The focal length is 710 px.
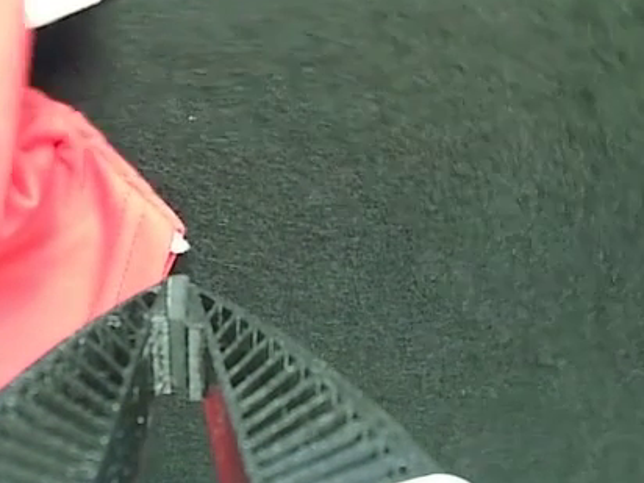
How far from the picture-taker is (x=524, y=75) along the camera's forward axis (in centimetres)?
19.9

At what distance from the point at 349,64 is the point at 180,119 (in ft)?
0.160

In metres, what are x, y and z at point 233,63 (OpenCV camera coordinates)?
(-0.024, -0.048, 0.189)

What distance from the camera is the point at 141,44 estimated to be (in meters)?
0.184

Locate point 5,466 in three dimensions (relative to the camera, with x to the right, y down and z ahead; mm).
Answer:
(-37, 27, 83)

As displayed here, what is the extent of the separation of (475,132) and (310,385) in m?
0.118

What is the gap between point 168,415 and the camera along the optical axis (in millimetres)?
215

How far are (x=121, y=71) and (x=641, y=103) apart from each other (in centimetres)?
14.3

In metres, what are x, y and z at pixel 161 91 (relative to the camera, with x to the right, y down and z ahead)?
(-0.044, -0.041, 0.188)

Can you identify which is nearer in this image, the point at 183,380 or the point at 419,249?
the point at 183,380

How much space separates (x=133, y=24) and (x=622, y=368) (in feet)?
0.565

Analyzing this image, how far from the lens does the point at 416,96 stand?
0.197 metres

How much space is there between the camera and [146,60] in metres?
0.186

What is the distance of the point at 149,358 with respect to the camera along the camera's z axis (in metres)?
0.114

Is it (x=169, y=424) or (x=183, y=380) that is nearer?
(x=183, y=380)

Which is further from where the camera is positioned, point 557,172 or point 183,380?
point 557,172

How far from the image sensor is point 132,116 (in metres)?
0.189

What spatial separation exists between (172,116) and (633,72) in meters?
0.127

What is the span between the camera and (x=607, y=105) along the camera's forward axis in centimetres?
20.3

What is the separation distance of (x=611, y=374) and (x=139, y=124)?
15.6 cm

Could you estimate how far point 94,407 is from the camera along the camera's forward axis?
0.312 ft
